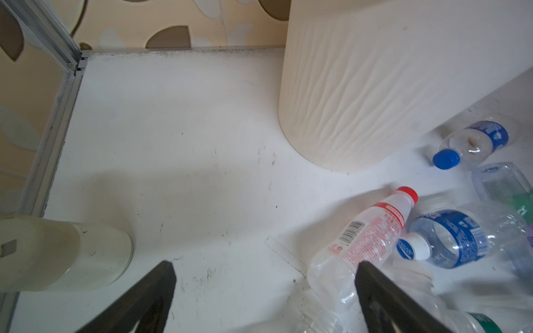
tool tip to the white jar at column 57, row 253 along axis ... 0.043m.
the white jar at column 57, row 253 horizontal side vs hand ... Left.
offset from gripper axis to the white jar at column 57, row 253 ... Left 0.163m and down 0.035m.
